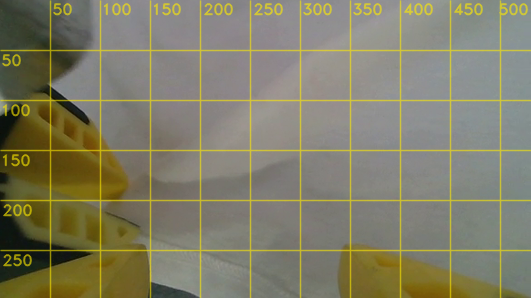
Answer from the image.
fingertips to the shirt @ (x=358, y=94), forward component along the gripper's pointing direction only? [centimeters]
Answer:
9 cm
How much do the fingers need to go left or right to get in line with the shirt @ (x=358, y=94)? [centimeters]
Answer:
5 cm to the right
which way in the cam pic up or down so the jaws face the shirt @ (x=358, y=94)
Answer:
up
